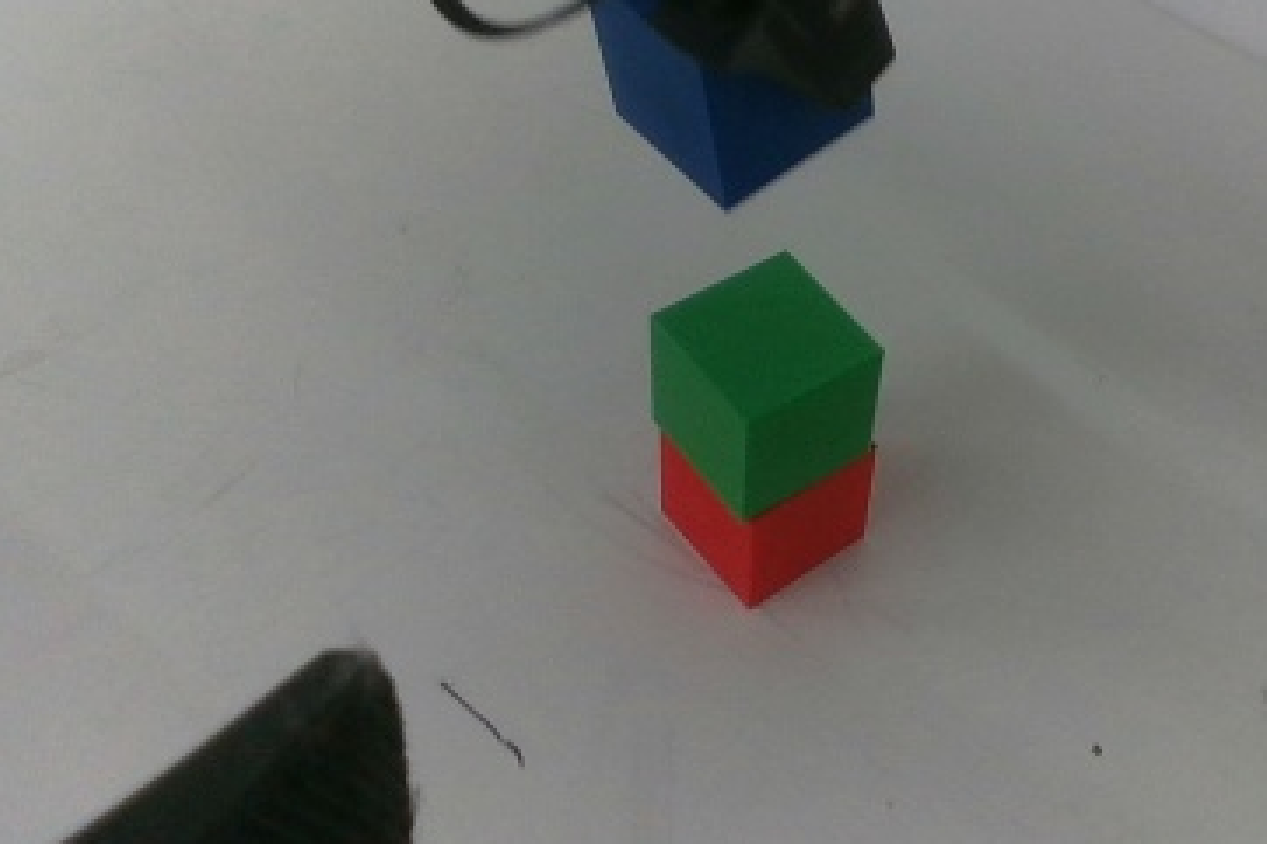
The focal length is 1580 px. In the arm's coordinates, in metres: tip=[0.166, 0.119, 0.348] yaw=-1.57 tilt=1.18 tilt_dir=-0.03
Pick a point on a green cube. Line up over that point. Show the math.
Green cube: pixel (768, 365)
Going straight down, the gripper lands: below the picture
Offset right in the picture ≈ -0.003 m
Offset up in the picture ≈ 0.264 m
Picture right, in the arm's axes = (cos(yaw), sin(yaw)) = (cos(-1.57), sin(-1.57)) = (0.001, -1.000)
Picture up, in the arm's axes = (-sin(yaw), cos(yaw)) = (1.000, 0.001)
Move = offset right × picture right + offset up × picture up = -0.003 × (0.001, -1.000) + 0.264 × (1.000, 0.001) = (0.264, 0.003) m
Target = tip + move = (0.166, 0.119) + (0.264, 0.003) = (0.430, 0.122) m
Distance to move = √(0.264² + 0.003²) = 0.264 m
Lined up to begin with (within 0.02 m)? 0.264 ≥ 0.02, so no
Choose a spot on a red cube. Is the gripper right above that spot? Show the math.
Red cube: pixel (761, 523)
Going straight down, the gripper lands: below the picture
Offset right in the picture ≈ -0.002 m
Offset up in the picture ≈ 0.253 m
Picture right, in the arm's axes = (cos(yaw), sin(yaw)) = (cos(-1.57), sin(-1.57)) = (0.001, -1.000)
Picture up, in the arm's axes = (-sin(yaw), cos(yaw)) = (1.000, 0.001)
Move = offset right × picture right + offset up × picture up = -0.002 × (0.001, -1.000) + 0.253 × (1.000, 0.001) = (0.253, 0.002) m
Target = tip + move = (0.166, 0.119) + (0.253, 0.002) = (0.419, 0.121) m
Distance to move = √(0.253² + 0.002²) = 0.253 m
Lined up (within 0.02 m)? 0.253 ≥ 0.02, so no
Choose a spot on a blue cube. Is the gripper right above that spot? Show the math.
Blue cube: pixel (712, 96)
Going straight down, the gripper lands: below the picture
Offset right in the picture ≈ -0.022 m
Offset up in the picture ≈ 0.237 m
Picture right, in the arm's axes = (cos(yaw), sin(yaw)) = (cos(-1.57), sin(-1.57)) = (0.001, -1.000)
Picture up, in the arm's axes = (-sin(yaw), cos(yaw)) = (1.000, 0.001)
Move = offset right × picture right + offset up × picture up = -0.022 × (0.001, -1.000) + 0.237 × (1.000, 0.001) = (0.237, 0.022) m
Target = tip + move = (0.166, 0.119) + (0.237, 0.022) = (0.403, 0.141) m
Distance to move = √(0.237² + 0.022²) = 0.238 m
Lined up (within 0.02 m)? 0.238 ≥ 0.02, so no
